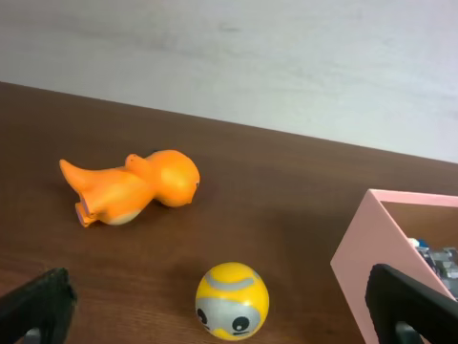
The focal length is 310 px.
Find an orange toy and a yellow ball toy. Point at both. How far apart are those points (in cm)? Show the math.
Orange toy: pixel (117, 190), depth ≈ 30.6 cm
Yellow ball toy: pixel (232, 299), depth ≈ 22.5 cm
Difference in the image plane ≈ 13.4 cm
Depth difference = 30.6 - 22.5 = 8.1 cm
Total distance = sqrt(difference in the image plane^2 + depth difference^2) = sqrt(13.4^2 + 8.1^2) = 15.7 cm
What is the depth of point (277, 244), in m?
0.352
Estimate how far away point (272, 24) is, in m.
0.533
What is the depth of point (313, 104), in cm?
59.9
